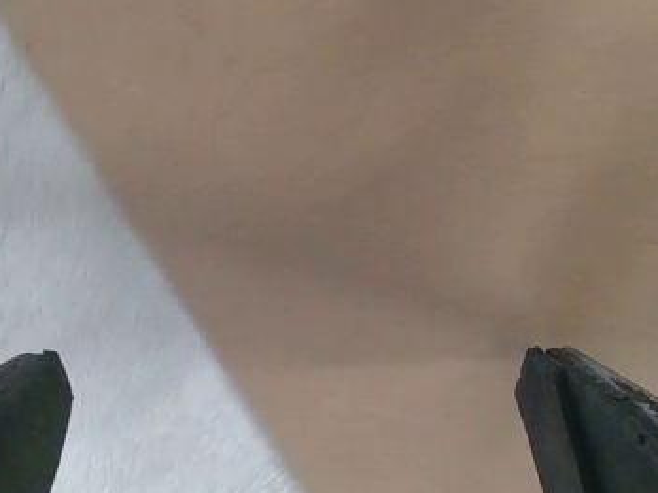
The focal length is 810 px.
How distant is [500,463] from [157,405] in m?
0.096

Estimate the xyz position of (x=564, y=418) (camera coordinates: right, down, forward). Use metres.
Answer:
(0.040, 0.029, 0.137)

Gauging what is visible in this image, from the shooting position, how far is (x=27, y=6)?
0.165 metres

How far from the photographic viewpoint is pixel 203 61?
0.572 ft

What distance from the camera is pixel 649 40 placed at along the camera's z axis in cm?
18.8

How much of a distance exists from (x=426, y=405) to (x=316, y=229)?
0.194ft

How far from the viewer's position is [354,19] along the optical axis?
176 millimetres

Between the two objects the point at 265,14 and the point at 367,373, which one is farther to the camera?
the point at 367,373

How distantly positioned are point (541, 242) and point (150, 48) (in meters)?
0.105

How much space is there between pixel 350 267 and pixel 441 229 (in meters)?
0.024

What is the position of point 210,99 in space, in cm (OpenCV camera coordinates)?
(-2.6, -3.2, 17.8)

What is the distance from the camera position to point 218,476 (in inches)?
8.44

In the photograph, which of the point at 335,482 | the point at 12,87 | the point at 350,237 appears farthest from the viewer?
the point at 335,482

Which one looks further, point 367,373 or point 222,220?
point 367,373

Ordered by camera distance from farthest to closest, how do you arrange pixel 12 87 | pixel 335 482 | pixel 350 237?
pixel 335 482, pixel 350 237, pixel 12 87

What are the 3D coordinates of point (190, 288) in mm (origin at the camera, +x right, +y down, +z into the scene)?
(-33, 10, 193)

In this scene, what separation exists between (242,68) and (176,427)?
0.302 feet

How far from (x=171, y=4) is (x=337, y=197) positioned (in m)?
0.057

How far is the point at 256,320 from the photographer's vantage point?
19.9cm

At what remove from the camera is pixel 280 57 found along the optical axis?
6.96 inches

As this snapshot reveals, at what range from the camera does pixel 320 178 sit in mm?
188

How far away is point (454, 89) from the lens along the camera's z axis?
0.608ft

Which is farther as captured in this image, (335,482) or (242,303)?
(335,482)
